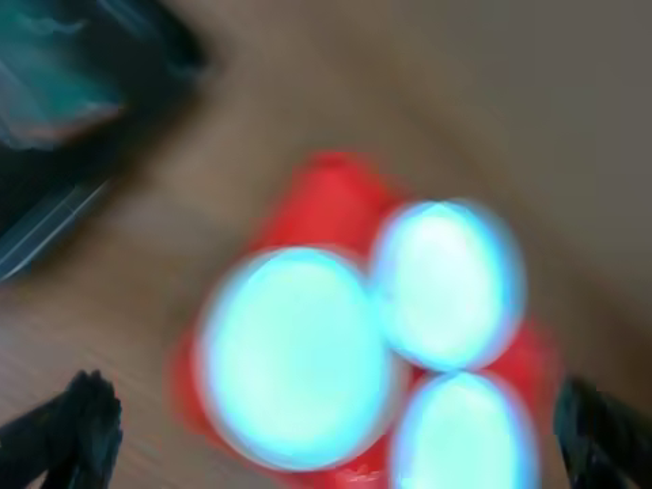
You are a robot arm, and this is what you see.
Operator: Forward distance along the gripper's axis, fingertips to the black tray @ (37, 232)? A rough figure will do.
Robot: 0.19m
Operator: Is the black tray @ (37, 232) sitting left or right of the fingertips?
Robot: left
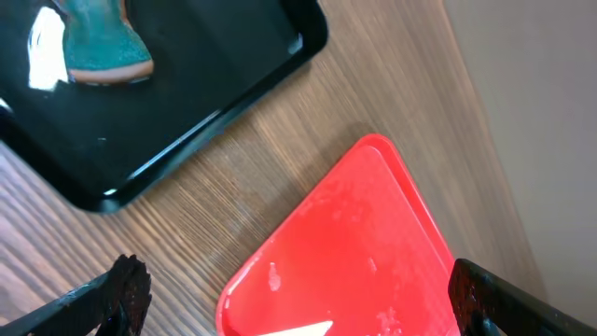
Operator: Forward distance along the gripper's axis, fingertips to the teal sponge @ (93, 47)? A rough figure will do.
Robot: 0.15m
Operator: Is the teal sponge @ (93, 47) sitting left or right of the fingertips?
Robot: left
